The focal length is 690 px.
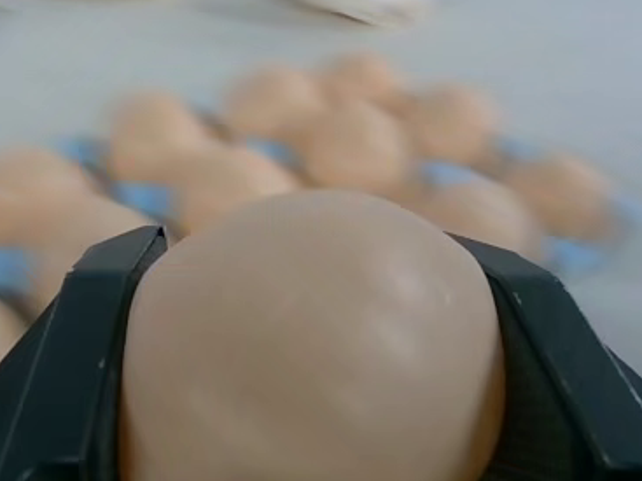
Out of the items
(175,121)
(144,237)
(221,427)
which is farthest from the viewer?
(175,121)

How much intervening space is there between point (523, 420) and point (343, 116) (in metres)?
0.189

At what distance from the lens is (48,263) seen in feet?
0.586

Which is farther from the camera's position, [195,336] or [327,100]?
[327,100]

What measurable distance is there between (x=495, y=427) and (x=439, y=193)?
154 mm

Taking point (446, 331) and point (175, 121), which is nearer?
point (446, 331)

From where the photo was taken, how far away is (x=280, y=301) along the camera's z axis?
0.066 m

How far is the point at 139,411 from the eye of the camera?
65mm

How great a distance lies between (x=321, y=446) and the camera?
64mm

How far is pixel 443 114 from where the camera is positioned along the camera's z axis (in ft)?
0.890

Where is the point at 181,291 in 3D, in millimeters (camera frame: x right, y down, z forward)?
(-14, 5, 69)

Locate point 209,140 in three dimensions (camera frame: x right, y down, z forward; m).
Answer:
(-0.041, -0.037, 0.248)

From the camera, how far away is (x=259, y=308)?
0.217 ft

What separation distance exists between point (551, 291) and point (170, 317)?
0.041 m

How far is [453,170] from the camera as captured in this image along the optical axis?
0.830 ft

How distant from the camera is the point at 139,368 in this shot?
0.216ft

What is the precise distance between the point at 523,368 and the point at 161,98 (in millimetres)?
207

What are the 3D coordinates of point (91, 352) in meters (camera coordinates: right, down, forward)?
(-0.022, 0.011, 0.064)

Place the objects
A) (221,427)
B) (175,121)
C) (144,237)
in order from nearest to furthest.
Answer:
1. (221,427)
2. (144,237)
3. (175,121)

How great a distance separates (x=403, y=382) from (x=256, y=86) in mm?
226

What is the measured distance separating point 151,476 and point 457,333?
0.108 ft

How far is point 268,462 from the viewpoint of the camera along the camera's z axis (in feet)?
0.208

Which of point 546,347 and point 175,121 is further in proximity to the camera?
point 175,121
